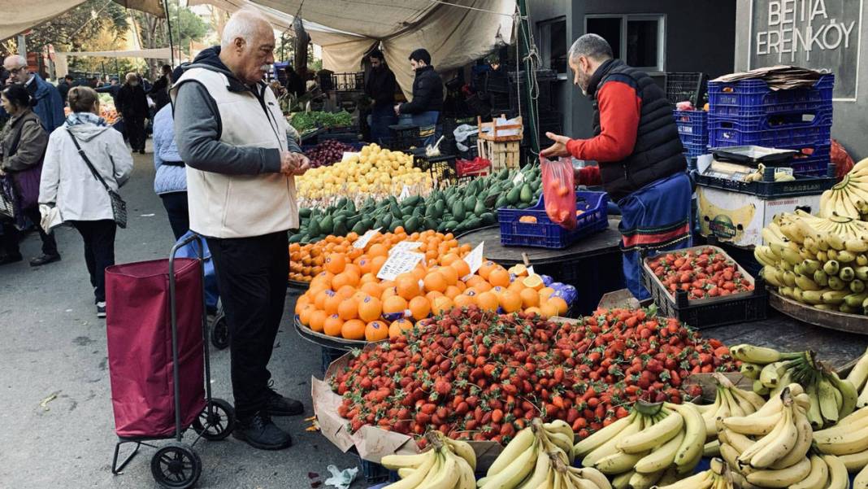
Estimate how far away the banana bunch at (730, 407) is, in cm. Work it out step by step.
Opposite edges: (707, 440), (765, 401)
Physical span ≈ 25.6 cm
Span in the image = sqrt((765 - 707)^2 + (440 - 401)^2) = 70 px
Focal length ≈ 750 px
Distance from the camera = focal length * physical span / span in the image = 750 * 25.6 / 70 = 274.3 cm
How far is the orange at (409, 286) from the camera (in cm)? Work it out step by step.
Opposite edges: (408, 273), (408, 300)
Physical span ≈ 15.8 cm
Span in the image = 300 - 273 = 27 px
Distance from the camera = focal length * physical span / span in the image = 750 * 15.8 / 27 = 438.9 cm
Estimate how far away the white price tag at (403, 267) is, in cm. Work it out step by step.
Opposite edges: (377, 277), (423, 253)
Physical span ≈ 33.1 cm
Span in the image = sqrt((423 - 377)^2 + (277 - 253)^2) = 52 px
Distance from the camera = focal length * physical span / span in the image = 750 * 33.1 / 52 = 477.4 cm
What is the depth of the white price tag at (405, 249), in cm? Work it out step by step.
Opposite edges: (389, 250), (421, 246)
Physical span ≈ 21.6 cm
Span in the image = sqrt((421 - 389)^2 + (250 - 246)^2) = 32 px
Distance from the camera = focal length * physical span / span in the image = 750 * 21.6 / 32 = 506.3 cm
